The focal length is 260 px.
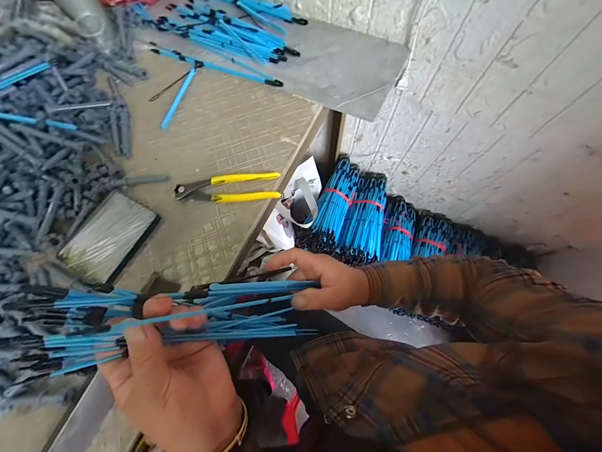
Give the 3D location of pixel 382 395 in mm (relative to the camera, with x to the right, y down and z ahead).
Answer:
(77, 160, 242)

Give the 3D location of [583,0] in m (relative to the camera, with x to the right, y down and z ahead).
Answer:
(0.381, -0.304, 0.345)

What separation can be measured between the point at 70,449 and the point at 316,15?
0.78m

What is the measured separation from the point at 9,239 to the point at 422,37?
0.75 metres

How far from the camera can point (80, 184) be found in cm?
40.1

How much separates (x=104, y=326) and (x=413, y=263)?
344 mm

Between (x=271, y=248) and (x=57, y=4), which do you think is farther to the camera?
(x=271, y=248)

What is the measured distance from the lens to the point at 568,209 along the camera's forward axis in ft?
2.08

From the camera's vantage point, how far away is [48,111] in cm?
41.2

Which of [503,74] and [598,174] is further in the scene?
[598,174]

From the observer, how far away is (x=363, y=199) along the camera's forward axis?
824 mm

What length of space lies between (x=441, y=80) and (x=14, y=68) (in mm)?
773

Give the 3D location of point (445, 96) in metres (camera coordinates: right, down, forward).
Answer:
(0.308, -0.276, 0.545)

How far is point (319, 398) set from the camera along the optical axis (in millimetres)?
368

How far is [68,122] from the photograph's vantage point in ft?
1.40

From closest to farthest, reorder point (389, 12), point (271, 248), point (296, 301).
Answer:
1. point (296, 301)
2. point (389, 12)
3. point (271, 248)

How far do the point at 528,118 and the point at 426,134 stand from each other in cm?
19.5

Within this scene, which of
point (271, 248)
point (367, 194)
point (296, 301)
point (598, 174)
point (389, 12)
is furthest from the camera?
point (271, 248)

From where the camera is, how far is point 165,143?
443mm

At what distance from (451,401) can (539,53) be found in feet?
1.77

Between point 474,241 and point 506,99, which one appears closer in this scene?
point 506,99

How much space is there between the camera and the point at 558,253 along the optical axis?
2.497ft

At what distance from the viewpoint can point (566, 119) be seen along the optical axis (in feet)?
1.55
